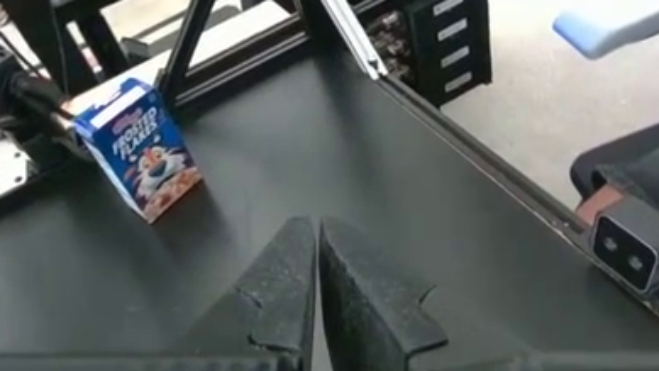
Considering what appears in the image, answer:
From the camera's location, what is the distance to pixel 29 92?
54.0cm

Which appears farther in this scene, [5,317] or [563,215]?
[5,317]

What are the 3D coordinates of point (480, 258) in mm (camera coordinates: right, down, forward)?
(109, 52, 423)

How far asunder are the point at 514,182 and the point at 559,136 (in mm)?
1211

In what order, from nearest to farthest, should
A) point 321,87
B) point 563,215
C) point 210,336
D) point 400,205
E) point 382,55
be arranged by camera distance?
1. point 210,336
2. point 563,215
3. point 400,205
4. point 321,87
5. point 382,55

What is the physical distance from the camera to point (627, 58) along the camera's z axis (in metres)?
1.720

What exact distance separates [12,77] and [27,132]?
0.068 meters

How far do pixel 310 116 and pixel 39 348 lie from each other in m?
0.338

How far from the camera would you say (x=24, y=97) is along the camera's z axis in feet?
1.767

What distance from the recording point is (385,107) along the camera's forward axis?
0.566 metres

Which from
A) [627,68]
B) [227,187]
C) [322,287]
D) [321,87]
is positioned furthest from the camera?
[627,68]

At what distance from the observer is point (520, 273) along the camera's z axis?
407mm

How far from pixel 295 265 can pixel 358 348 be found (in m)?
0.014

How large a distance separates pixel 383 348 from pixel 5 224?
62.2 cm

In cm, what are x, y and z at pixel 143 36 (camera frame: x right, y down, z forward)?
(-88.8, -70.9, 248.7)

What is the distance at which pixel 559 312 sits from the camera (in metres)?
0.383

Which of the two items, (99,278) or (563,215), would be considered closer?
(563,215)

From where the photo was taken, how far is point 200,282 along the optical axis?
0.464 m

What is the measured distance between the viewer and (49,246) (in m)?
0.534

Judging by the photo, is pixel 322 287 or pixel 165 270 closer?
pixel 322 287

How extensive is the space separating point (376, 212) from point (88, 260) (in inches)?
10.86

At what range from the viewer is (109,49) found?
145.2cm

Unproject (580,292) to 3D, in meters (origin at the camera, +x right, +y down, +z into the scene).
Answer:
(0.164, 0.070, 0.390)
